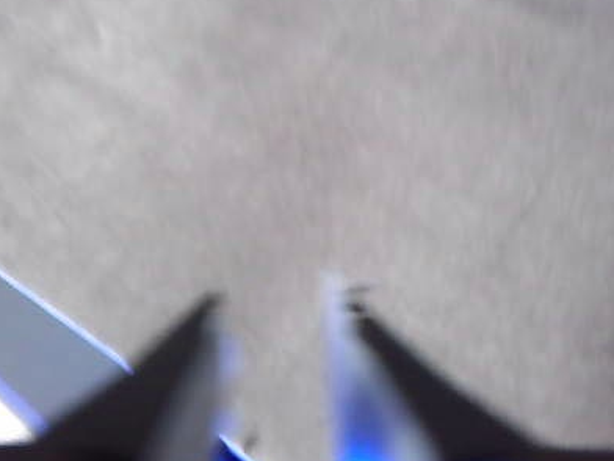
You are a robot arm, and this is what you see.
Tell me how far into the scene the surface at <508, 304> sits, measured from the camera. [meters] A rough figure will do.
Around 0.29 meters
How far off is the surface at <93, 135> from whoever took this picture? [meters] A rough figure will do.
Around 0.37 meters
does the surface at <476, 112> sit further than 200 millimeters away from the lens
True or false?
True
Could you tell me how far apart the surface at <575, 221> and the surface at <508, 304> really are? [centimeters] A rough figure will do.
Around 4 centimeters
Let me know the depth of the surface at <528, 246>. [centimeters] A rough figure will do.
Around 29 centimeters
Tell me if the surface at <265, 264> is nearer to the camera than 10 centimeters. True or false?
False
